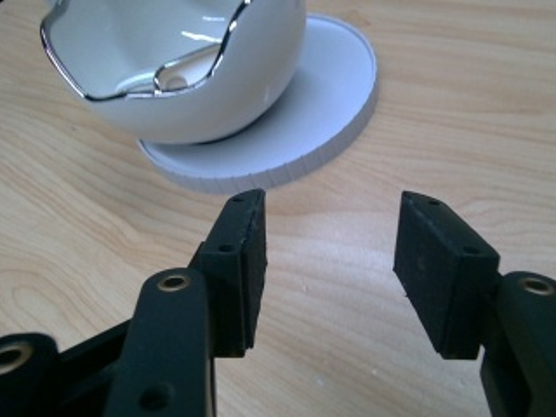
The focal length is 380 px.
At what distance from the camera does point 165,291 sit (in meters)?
0.070

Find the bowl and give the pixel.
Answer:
(186, 79)

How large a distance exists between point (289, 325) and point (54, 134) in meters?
0.252

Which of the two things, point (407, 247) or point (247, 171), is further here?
point (247, 171)

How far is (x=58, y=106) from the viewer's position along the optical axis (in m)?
0.330

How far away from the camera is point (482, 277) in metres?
0.072

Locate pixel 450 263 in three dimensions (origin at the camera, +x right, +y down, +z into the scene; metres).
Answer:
(0.035, 0.011, 0.073)

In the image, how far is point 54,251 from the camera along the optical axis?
234mm

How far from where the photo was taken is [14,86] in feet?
1.216

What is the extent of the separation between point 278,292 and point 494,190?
118 mm

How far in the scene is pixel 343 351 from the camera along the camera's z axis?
0.158 m

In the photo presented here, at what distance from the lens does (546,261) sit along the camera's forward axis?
0.510ft

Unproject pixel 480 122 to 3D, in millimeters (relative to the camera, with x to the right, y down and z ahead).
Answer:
(116, -49, 208)

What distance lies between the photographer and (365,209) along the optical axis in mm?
194

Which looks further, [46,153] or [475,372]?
[46,153]

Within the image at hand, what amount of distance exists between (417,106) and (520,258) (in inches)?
4.31

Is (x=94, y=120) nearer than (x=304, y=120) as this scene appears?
No

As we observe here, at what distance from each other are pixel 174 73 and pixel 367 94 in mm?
111
